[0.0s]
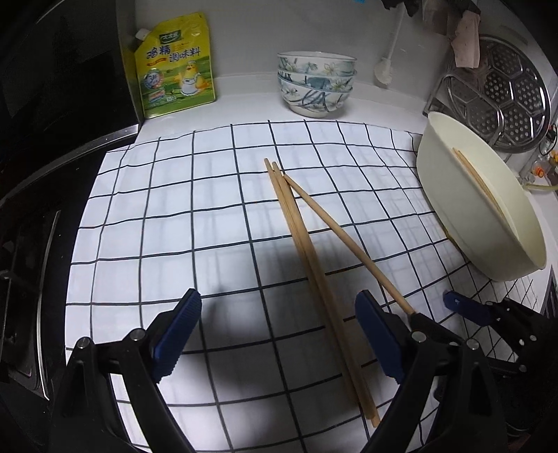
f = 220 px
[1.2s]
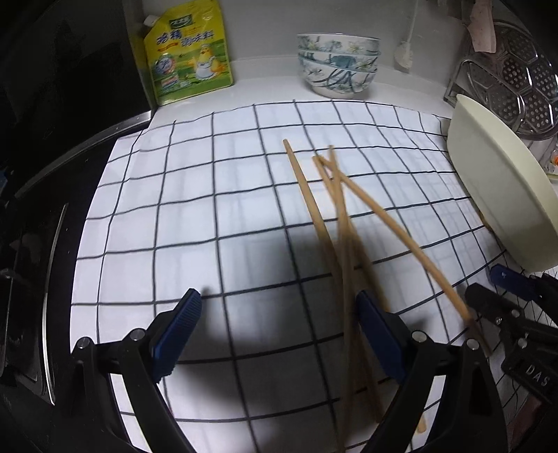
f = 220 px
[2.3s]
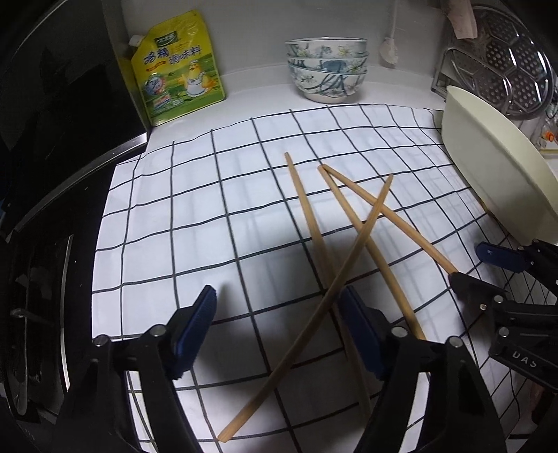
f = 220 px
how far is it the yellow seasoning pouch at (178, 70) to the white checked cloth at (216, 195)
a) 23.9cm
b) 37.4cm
a
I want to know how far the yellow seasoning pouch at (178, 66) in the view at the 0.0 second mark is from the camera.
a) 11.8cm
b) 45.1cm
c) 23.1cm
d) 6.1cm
c
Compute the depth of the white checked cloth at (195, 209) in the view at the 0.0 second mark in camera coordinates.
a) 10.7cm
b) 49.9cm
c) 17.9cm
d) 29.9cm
c
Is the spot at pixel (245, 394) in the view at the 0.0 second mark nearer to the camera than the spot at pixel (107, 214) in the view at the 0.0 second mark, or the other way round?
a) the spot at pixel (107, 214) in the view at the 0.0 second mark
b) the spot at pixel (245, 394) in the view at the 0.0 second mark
b
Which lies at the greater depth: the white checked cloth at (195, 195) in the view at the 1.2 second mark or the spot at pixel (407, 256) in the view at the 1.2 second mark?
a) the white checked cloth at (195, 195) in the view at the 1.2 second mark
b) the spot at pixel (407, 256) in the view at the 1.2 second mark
a
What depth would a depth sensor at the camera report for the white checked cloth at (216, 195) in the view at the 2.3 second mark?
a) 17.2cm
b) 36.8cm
a
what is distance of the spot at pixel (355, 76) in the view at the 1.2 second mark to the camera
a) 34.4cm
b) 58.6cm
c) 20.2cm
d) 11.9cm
c
